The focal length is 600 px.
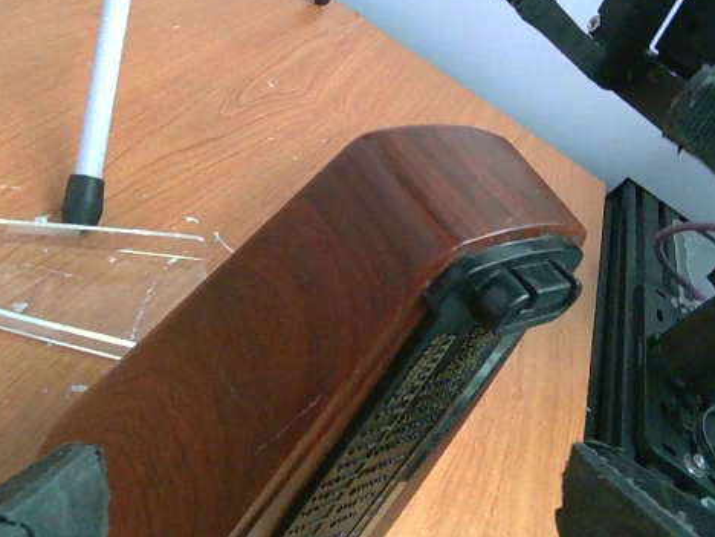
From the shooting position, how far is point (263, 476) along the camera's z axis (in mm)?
100

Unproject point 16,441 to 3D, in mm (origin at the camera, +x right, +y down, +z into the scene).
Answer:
(-130, 66, 219)

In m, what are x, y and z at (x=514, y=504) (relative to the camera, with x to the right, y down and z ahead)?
(0.081, 0.122, 0.315)

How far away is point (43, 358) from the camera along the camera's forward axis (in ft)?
0.81

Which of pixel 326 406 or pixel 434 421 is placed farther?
pixel 434 421

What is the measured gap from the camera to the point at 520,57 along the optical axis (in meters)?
0.67

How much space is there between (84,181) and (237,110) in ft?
0.56

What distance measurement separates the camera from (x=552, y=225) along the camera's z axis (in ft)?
0.30

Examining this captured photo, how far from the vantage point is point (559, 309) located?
9.4cm

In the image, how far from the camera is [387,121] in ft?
1.74

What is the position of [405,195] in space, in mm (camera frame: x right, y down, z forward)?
(7, -11, 88)

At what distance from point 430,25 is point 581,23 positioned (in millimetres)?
162

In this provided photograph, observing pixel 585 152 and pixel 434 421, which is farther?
pixel 585 152

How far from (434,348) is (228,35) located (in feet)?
1.57

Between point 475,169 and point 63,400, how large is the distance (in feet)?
0.70

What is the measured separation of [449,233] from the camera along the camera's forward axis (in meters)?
0.08

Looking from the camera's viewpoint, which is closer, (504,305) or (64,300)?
(504,305)

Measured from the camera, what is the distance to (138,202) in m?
0.33

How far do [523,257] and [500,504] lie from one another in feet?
0.85

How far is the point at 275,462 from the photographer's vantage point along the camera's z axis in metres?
0.10

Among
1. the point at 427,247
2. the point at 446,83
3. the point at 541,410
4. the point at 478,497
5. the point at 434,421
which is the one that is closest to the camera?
the point at 427,247

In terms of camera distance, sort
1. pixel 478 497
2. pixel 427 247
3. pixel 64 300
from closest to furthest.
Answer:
1. pixel 427 247
2. pixel 64 300
3. pixel 478 497

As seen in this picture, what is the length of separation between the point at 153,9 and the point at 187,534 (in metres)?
0.47
